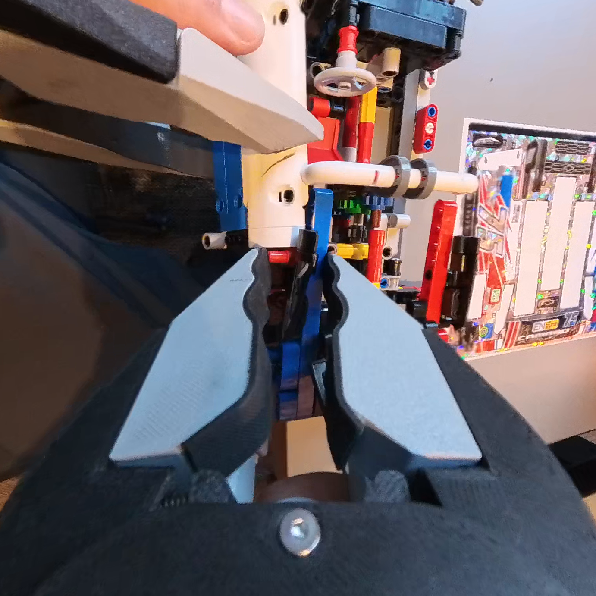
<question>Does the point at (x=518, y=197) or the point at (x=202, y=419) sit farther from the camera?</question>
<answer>The point at (x=518, y=197)</answer>
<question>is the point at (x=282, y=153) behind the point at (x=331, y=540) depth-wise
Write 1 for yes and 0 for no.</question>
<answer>1</answer>
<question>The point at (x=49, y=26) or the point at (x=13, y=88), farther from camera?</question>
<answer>The point at (x=13, y=88)</answer>
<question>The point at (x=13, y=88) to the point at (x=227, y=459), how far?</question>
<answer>12.9 cm</answer>
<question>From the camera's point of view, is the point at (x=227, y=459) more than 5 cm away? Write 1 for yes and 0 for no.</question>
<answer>1</answer>
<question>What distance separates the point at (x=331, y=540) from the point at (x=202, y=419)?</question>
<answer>3.3 cm</answer>
